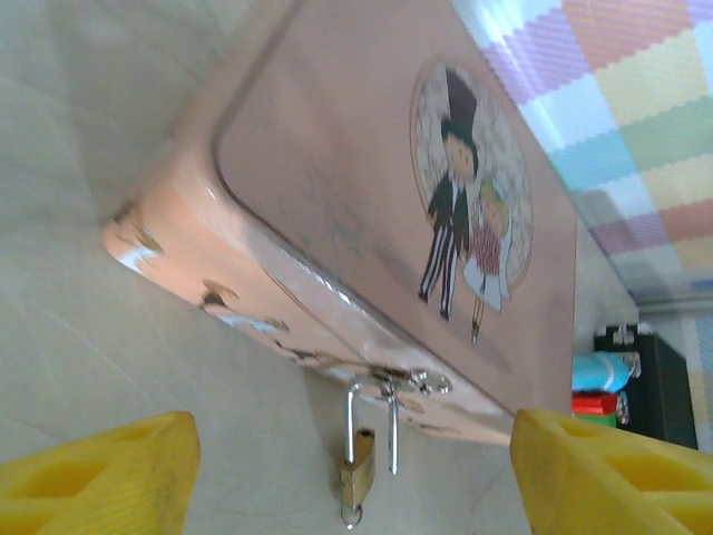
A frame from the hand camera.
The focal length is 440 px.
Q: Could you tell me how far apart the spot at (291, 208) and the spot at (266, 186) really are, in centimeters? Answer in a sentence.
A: The distance from the spot at (291, 208) to the spot at (266, 186) is 1.0cm.
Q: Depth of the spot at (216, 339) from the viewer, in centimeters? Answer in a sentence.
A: In camera coordinates, the spot at (216, 339) has a depth of 19.3cm.
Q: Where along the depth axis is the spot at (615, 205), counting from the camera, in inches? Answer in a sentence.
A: The depth of the spot at (615, 205) is 24.5in.
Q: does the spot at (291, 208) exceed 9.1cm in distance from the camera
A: yes
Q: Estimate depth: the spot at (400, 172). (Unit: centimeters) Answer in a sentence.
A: The depth of the spot at (400, 172) is 16.7cm.
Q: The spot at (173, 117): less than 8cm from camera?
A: no
